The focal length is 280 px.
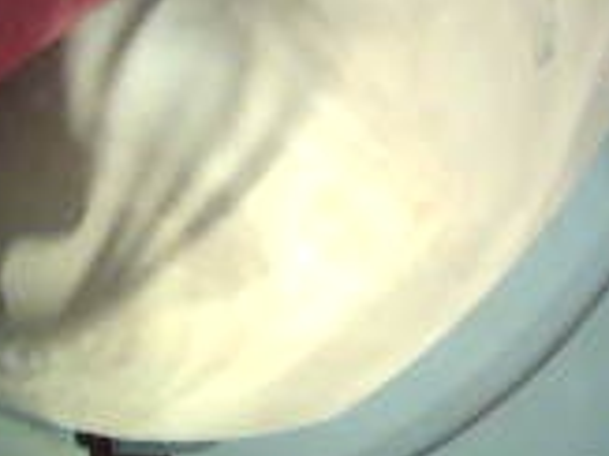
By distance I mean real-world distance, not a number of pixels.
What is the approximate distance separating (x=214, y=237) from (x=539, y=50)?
0.139m

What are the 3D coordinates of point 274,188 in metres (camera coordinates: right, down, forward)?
(-0.008, -0.010, 0.071)

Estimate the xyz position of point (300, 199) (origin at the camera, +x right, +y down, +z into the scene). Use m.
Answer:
(-0.001, -0.007, 0.077)

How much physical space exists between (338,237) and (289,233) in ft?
0.061

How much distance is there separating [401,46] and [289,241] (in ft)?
0.206

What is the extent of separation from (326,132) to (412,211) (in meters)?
0.055

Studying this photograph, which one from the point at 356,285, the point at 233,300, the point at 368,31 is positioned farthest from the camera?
the point at 356,285

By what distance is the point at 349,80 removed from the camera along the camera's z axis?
0.188 feet

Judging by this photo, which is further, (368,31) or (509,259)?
(509,259)

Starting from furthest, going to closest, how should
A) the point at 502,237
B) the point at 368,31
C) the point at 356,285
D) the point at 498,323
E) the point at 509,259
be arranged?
the point at 498,323
the point at 509,259
the point at 502,237
the point at 356,285
the point at 368,31

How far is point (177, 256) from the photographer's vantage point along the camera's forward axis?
74mm

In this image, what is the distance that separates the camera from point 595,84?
11.6cm

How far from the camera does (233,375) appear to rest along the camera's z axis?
0.452 feet

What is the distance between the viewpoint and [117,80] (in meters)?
0.042

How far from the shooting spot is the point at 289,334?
0.421 ft

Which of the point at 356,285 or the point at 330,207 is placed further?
the point at 356,285

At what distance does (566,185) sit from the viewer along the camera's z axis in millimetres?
207

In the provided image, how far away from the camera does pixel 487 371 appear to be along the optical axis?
0.591 metres

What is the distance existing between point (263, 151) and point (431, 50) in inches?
2.03

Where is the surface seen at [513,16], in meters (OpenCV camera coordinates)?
(0.069, -0.067, 0.058)

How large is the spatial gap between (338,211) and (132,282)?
0.063 meters

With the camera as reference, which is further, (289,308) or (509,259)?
(509,259)

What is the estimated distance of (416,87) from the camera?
0.065 metres
